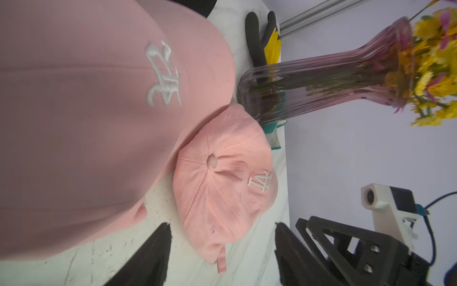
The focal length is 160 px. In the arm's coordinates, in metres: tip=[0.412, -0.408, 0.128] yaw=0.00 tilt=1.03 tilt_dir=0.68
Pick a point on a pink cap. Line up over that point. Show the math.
Pink cap: at (224, 180)
Where the gripper would land: (143, 203)
Gap right in the picture: about 0.076 m
Gap up in the picture: about 0.017 m
Picture right, in the arm's axes = (cos(yaw), sin(yaw)) = (cos(0.00), sin(0.00)) = (1.000, 0.000)
Picture up, in the arm's axes = (-sin(yaw), cos(yaw)) = (0.000, 1.000)
Move = gap right * picture right + gap up * picture up = 0.076 * (1.000, 0.000) + 0.017 * (0.000, 1.000) = (0.076, 0.017) m
Goal = tip + move = (0.412, -0.408) + (0.076, 0.017) = (0.488, -0.391) m
Length of the move = sqrt(0.076^2 + 0.017^2) = 0.078 m
Lined up before moving (within 0.02 m)? 0.078 >= 0.02, so no
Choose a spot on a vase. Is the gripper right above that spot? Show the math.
Vase: at (286, 89)
Where the gripper would land: (143, 203)
Gap right in the picture: about 0.177 m
Gap up in the picture: about 0.143 m
Picture right, in the arm's axes = (cos(yaw), sin(yaw)) = (cos(0.00), sin(0.00)) = (1.000, 0.000)
Picture up, in the arm's axes = (-sin(yaw), cos(yaw)) = (0.000, 1.000)
Move = gap right * picture right + gap up * picture up = 0.177 * (1.000, 0.000) + 0.143 * (0.000, 1.000) = (0.177, 0.143) m
Goal = tip + move = (0.412, -0.408) + (0.177, 0.143) = (0.589, -0.265) m
Length of the move = sqrt(0.177^2 + 0.143^2) = 0.228 m
Lined up (within 0.02 m)? 0.228 >= 0.02, so no
